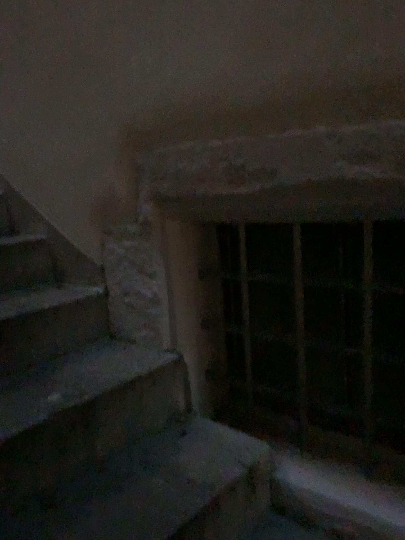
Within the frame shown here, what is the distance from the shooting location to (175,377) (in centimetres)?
138

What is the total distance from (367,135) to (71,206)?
106 centimetres

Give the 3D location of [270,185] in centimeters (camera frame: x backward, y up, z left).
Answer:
(-105, 18, -16)

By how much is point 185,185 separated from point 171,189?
6 centimetres

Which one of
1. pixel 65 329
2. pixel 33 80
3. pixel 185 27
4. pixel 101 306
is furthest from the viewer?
pixel 33 80

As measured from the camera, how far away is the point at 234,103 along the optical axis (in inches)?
41.4

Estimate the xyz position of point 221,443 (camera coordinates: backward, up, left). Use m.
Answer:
(-1.18, -0.47, -0.05)

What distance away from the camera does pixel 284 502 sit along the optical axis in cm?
117

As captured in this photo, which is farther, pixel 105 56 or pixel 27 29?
pixel 27 29

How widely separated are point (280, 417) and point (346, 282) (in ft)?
1.59

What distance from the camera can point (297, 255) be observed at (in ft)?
3.72

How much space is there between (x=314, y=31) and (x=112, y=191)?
771 mm

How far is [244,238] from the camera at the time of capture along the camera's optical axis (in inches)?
49.7

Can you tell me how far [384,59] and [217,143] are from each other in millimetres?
419

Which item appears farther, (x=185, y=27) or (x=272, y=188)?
(x=185, y=27)

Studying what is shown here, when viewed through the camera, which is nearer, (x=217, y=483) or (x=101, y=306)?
(x=217, y=483)

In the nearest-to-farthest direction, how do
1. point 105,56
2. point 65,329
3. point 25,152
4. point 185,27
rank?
1. point 185,27
2. point 105,56
3. point 65,329
4. point 25,152

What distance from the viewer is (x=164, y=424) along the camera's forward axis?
1.31m

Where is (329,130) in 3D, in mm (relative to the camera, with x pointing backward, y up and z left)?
(-917, 270, -258)

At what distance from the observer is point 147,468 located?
1103 millimetres

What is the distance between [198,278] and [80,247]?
48 cm

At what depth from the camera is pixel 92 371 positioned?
122 cm

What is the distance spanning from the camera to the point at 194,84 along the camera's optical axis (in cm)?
112
